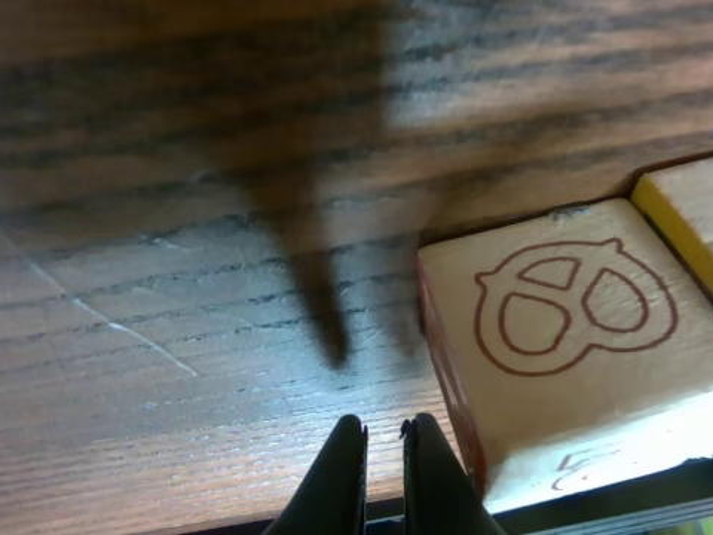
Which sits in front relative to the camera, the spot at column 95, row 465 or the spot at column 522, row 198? the spot at column 522, row 198
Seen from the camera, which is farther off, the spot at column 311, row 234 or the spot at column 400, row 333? the spot at column 400, row 333
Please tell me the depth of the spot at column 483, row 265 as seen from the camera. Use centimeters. 6.3 centimeters
